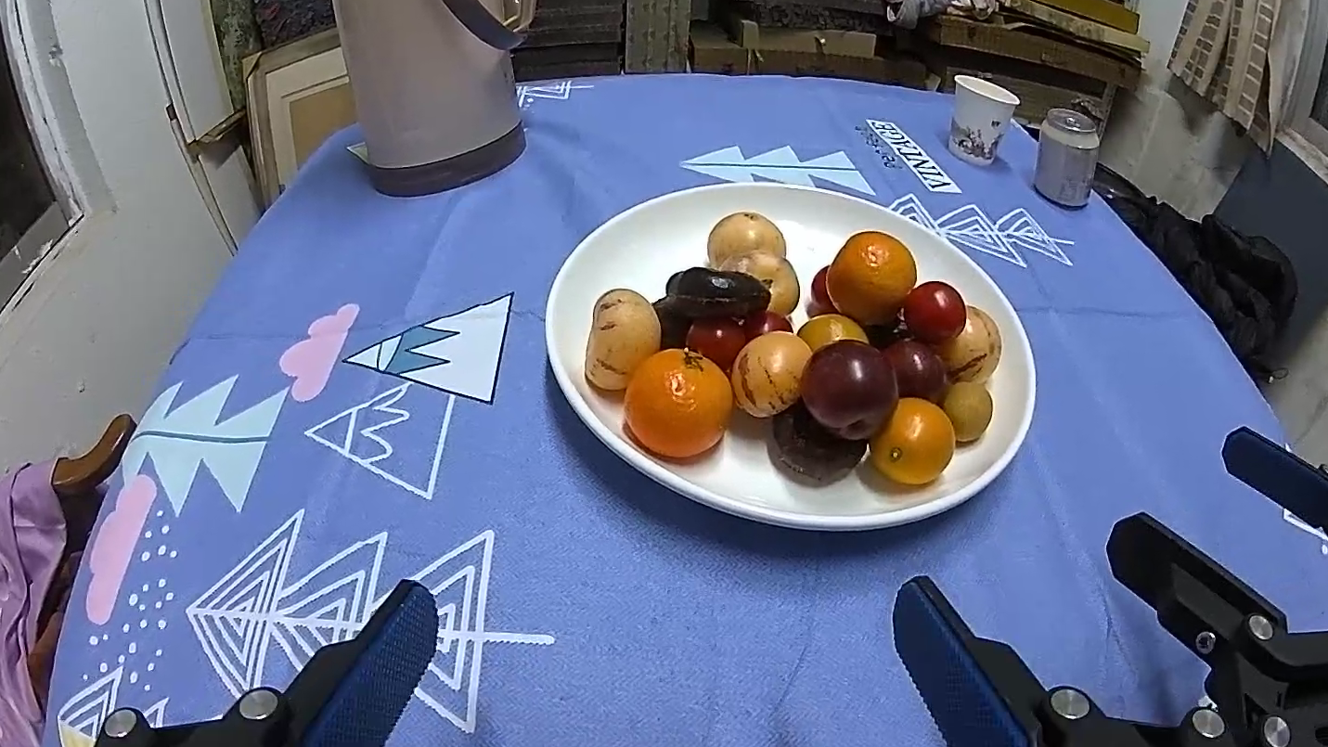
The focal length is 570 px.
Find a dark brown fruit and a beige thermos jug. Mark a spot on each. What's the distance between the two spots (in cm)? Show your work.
Dark brown fruit: pixel (801, 442), depth ≈ 23.5 cm
Beige thermos jug: pixel (430, 19), depth ≈ 33.8 cm
Gap in the image plane ≈ 40.6 cm
Depth gap = 33.8 - 23.5 = 10.3 cm
Straight-line distance = sqrt(gap in the image plane^2 + depth gap^2) = sqrt(40.6^2 + 10.3^2) = 41.9 cm
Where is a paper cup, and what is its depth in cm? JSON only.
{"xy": [981, 107], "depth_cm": 44.4}
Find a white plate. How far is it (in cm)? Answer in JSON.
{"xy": [651, 241], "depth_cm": 34.3}
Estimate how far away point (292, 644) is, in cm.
19.8
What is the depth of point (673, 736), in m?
0.184
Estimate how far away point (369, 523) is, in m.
0.240
